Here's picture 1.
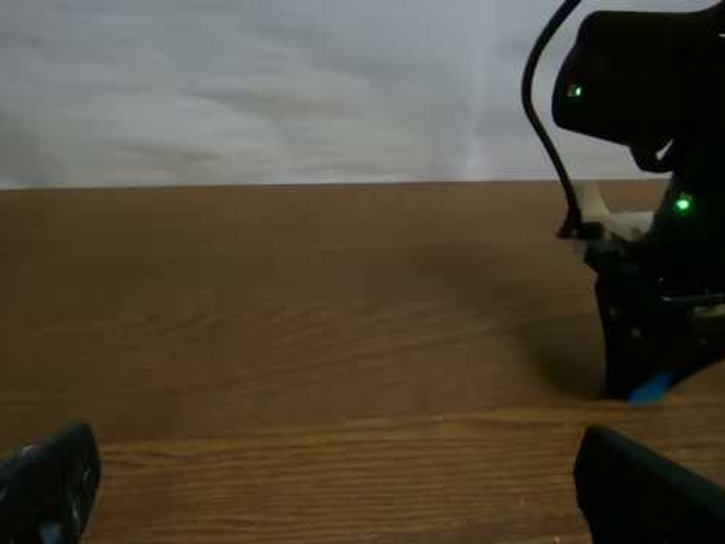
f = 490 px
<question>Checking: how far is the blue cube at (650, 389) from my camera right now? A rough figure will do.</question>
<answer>32 centimeters</answer>
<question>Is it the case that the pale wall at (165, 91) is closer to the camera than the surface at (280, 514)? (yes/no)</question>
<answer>no</answer>
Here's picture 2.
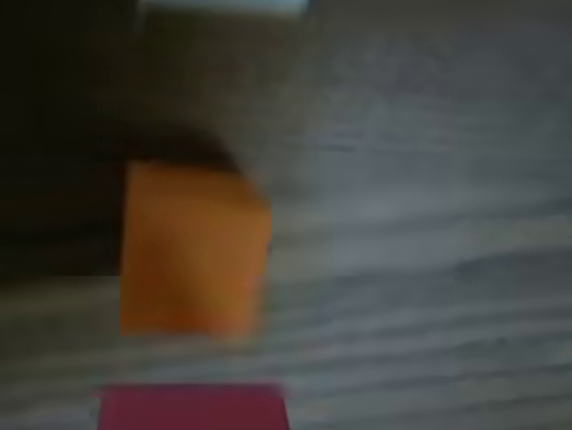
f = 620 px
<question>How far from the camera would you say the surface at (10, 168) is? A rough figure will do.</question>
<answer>12 centimeters</answer>
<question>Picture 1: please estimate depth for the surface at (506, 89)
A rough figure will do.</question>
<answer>61 centimeters</answer>
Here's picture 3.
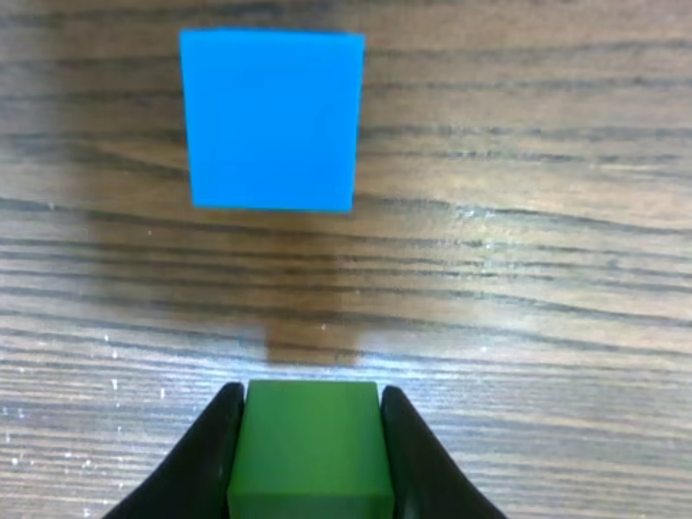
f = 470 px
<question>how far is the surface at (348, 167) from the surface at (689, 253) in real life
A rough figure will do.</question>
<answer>9 centimeters</answer>
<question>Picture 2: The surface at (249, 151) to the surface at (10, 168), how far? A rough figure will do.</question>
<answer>5 centimeters</answer>
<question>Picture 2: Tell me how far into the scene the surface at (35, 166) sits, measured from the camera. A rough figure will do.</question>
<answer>12 centimeters</answer>
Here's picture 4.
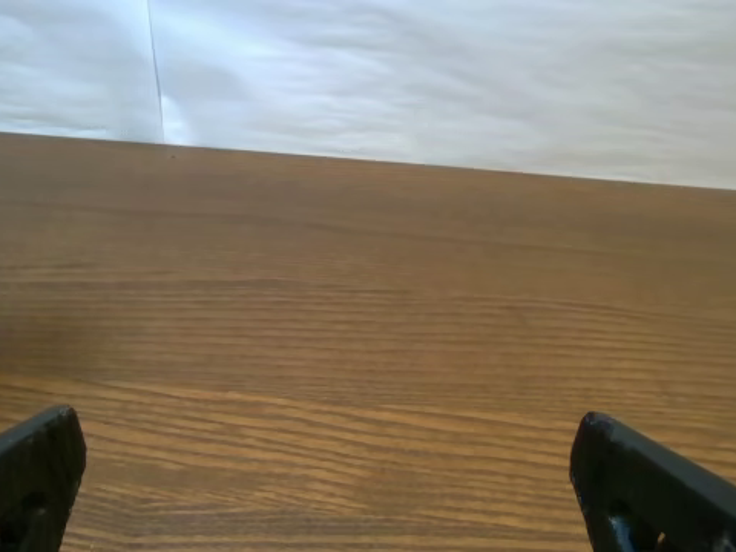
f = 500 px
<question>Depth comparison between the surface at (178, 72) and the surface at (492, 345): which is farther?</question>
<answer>the surface at (178, 72)</answer>
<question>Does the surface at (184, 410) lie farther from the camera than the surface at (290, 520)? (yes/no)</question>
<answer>yes</answer>
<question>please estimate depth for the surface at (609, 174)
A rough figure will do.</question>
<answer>64 centimeters</answer>
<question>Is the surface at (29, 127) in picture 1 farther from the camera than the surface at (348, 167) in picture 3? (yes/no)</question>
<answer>yes</answer>
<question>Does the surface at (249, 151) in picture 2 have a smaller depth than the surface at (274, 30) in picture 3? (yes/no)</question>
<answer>no</answer>
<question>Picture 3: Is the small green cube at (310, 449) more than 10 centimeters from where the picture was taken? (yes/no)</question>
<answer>no</answer>
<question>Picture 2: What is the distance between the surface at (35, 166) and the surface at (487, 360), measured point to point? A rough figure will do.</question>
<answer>12 centimeters</answer>
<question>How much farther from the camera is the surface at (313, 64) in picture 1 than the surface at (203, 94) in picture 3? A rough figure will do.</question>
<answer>49 centimeters</answer>
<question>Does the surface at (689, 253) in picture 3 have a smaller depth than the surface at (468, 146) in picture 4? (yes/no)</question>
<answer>yes</answer>
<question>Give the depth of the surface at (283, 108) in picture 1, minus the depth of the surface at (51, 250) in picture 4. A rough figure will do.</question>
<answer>17 centimeters</answer>
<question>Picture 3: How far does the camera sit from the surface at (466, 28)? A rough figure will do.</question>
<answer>9 centimeters</answer>
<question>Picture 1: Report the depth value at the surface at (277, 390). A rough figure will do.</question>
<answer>32 centimeters</answer>
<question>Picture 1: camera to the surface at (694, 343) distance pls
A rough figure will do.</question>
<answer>27 centimeters</answer>
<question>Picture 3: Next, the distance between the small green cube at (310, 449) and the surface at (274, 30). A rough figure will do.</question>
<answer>8 centimeters</answer>
